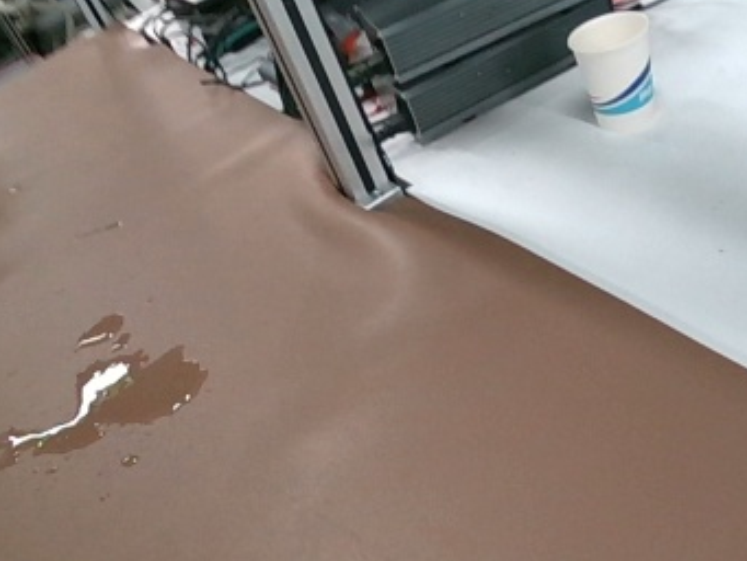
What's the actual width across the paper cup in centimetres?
5.8
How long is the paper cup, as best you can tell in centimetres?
10.3
